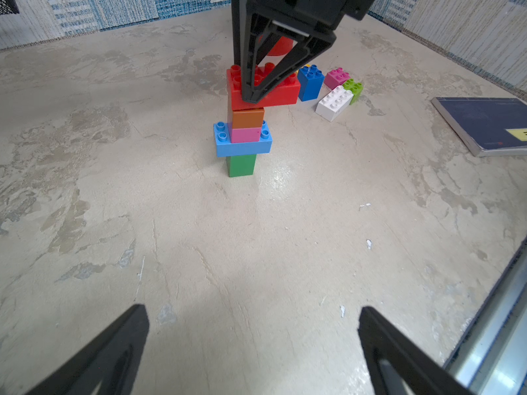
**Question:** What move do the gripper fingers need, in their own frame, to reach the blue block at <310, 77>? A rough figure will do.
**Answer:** Go 9 centimeters to the right, 8 centimeters up and 33 centimeters forward.

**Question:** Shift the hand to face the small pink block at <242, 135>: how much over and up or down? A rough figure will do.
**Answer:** It needs 1 centimeter to the left and 3 centimeters up.

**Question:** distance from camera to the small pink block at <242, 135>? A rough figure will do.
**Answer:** The small pink block at <242, 135> sits about 23 centimeters away.

